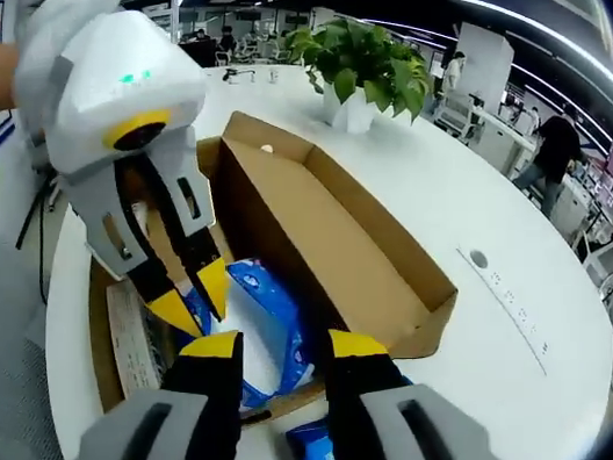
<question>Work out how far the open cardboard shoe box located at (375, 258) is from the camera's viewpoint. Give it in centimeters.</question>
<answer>25.7 centimeters.</answer>
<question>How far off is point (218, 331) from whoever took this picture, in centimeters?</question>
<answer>16.3 centimeters.</answer>
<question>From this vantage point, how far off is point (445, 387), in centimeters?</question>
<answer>18.5 centimeters.</answer>
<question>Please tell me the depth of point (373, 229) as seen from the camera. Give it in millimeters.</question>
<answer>296 millimeters.</answer>
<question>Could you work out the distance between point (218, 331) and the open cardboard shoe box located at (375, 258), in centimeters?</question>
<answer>17.4 centimeters.</answer>
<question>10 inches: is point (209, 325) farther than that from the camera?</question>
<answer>No.</answer>
